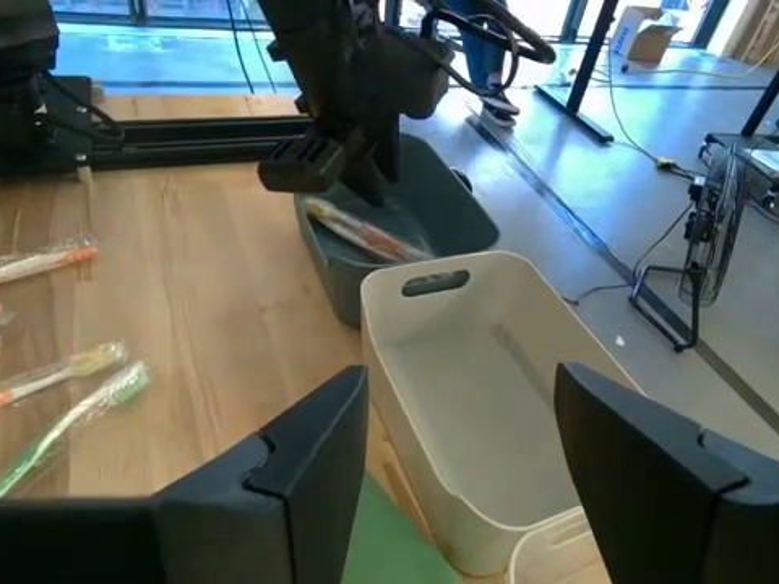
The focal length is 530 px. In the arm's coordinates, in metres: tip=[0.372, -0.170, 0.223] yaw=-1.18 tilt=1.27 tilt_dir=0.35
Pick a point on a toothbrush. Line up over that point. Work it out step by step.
Toothbrush: pixel (130, 380)
Spot straight below the gripper: below the image
Error right in the image ≈ -0.178 m
Error up in the image ≈ 0.161 m
Image right, in the arm's axes = (cos(yaw), sin(yaw)) = (cos(-1.18), sin(-1.18)) = (0.381, -0.925)
Image up, in the arm's axes = (-sin(yaw), cos(yaw)) = (0.925, 0.381)
Move = error right · image right + error up · image up = -0.178 · (0.381, -0.925) + 0.161 · (0.925, 0.381) = (0.081, 0.226) m
New position = tip + move = (0.372, -0.170) + (0.081, 0.226) = (0.453, 0.056) m
Distance to move = √(0.081² + 0.226²) = 0.240 m
Lined up to begin with (within 0.02 m)? 0.240 ≥ 0.02, so no
